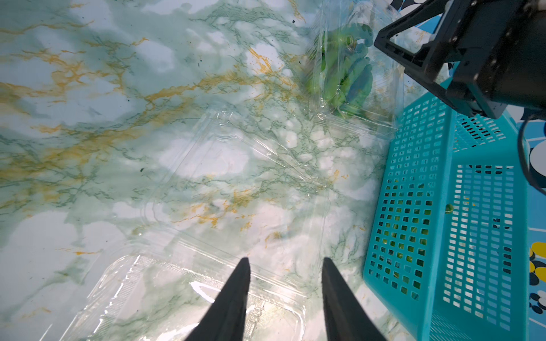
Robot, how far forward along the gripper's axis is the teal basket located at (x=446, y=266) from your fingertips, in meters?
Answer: 0.172 meters
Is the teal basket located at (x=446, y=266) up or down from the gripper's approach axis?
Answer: down
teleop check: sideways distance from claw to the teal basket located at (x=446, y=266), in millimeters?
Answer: right by 308 millimeters
